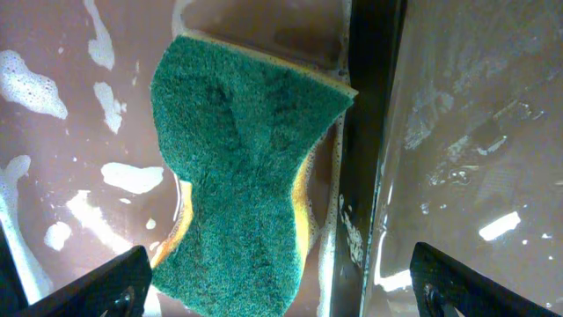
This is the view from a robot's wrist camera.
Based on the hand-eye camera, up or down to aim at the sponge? Up.
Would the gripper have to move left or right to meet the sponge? Left.
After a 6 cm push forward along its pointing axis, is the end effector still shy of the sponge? No.
